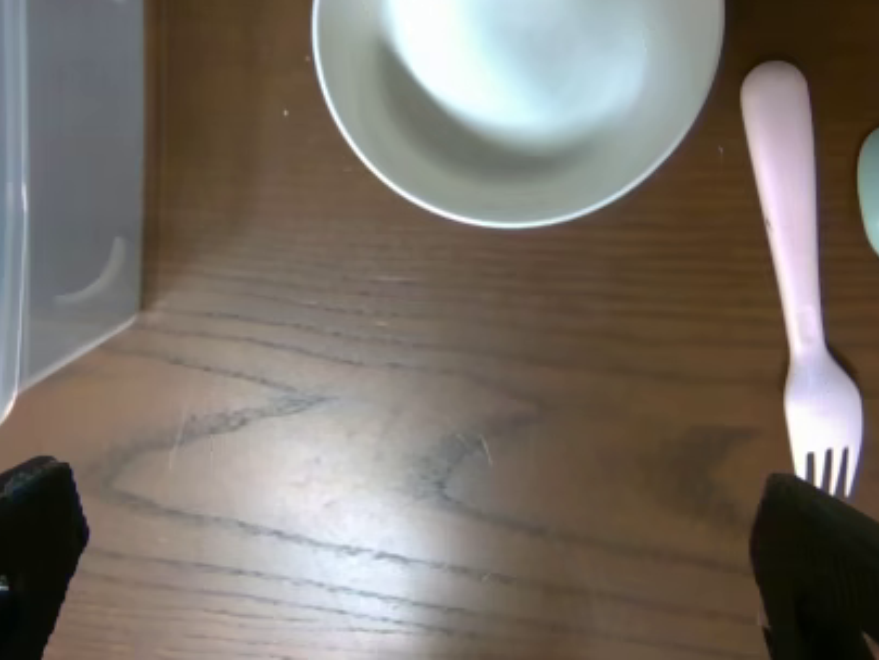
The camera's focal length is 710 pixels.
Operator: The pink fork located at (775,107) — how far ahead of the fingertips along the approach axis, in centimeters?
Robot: Measured along the approach axis, the fingertips are short of the pink fork located at (775,107) by 17 centimeters.
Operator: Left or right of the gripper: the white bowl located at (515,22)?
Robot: To bring the tool in line with the white bowl located at (515,22), nudge it right.
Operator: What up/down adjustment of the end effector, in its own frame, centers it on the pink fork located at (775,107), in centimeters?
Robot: In the gripper's frame, the vertical correction needed to align with the pink fork located at (775,107) is 2 centimeters up.
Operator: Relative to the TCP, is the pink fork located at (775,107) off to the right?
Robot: yes
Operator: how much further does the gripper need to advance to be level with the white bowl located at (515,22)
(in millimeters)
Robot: Projected onto the approach axis, the distance from the fingertips to the white bowl located at (515,22) comes to 189 millimeters.
